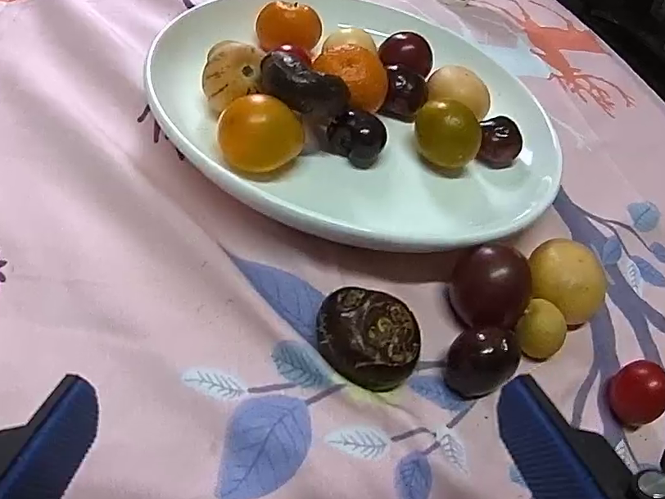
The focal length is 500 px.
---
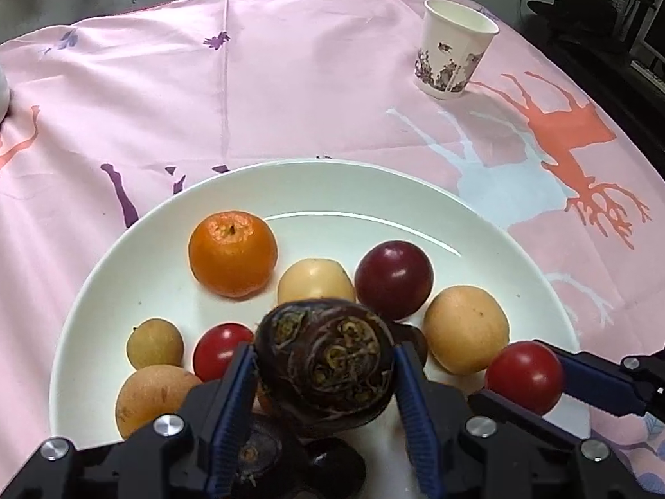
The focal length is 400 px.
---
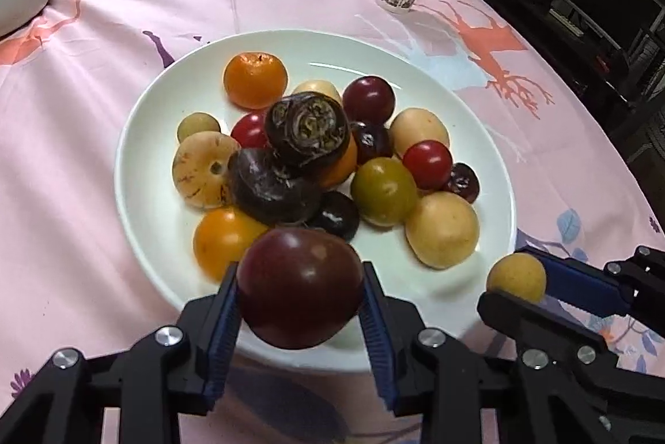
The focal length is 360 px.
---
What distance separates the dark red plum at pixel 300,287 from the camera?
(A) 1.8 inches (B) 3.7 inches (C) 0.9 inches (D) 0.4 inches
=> (B) 3.7 inches
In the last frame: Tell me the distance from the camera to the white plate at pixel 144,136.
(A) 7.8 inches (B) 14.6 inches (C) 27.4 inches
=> (A) 7.8 inches
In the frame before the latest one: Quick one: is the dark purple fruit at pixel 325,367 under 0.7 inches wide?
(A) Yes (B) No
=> (B) No
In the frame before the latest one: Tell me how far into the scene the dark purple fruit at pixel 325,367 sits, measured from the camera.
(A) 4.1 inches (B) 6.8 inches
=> (A) 4.1 inches
